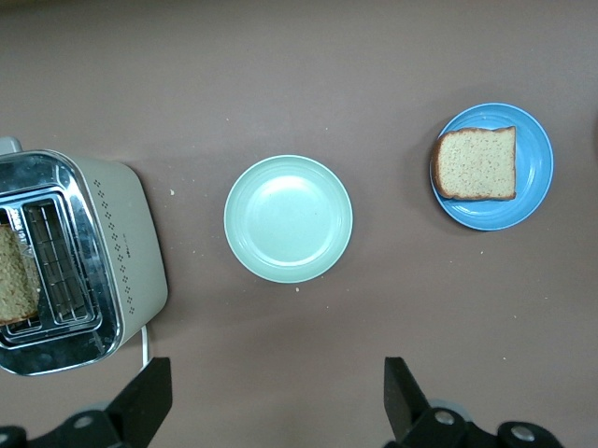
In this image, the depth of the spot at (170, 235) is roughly 579 mm.
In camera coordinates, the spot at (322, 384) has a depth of 611 mm.
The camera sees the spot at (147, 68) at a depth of 552 mm.
